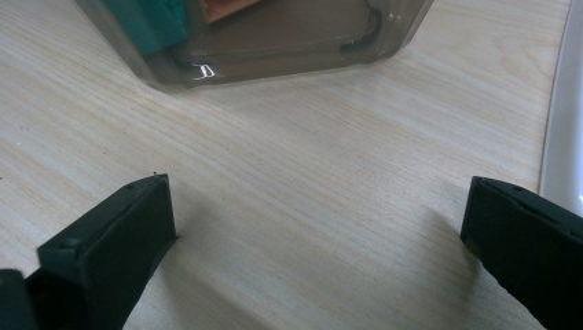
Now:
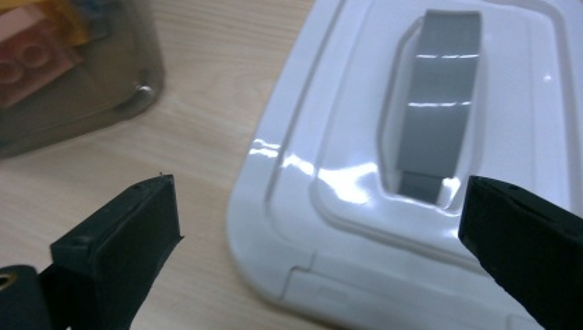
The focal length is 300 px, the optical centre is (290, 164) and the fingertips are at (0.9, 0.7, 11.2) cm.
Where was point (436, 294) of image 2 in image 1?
out of view
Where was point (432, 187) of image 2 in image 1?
out of view
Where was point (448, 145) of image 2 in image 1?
out of view
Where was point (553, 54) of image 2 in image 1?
out of view
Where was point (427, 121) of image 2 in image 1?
out of view
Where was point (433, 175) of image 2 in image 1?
out of view
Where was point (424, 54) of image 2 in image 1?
out of view
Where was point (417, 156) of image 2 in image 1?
out of view
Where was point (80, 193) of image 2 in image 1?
[308, 146]
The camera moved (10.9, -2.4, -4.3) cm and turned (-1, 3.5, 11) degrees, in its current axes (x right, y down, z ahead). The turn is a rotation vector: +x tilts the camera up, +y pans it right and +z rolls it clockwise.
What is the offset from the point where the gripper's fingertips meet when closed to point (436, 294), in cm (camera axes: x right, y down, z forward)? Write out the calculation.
Same point in image 1: out of view, so can't triangulate
Depth by eye ≈ 12.4 cm
Right of the camera = (x - centre x) * depth / focal length = (436 - 290) * 12.4 / 300 = 6.0 cm
Down from the camera = (y - centre y) * depth / focal length = (294 - 164) * 12.4 / 300 = 5.4 cm
From the fingertips = (right, down, depth) - fingertips = (6.0, 5.4, 12.4) - (0.9, 0.7, 11.2) = (5.1, 4.7, 1.2) cm
Is that point where the fingertips would close? no
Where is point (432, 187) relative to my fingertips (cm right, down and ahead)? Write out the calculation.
Same point in image 1: out of view, so can't triangulate
Depth by eye ≈ 13.9 cm
Right of the camera = (x - centre x) * depth / focal length = (432 - 290) * 13.9 / 300 = 6.6 cm
Down from the camera = (y - centre y) * depth / focal length = (187 - 164) * 13.9 / 300 = 1.1 cm
From the fingertips = (right, down, depth) - fingertips = (6.6, 1.1, 13.9) - (0.9, 0.7, 11.2) = (5.7, 0.4, 2.7) cm
Is that point where the fingertips would close? no
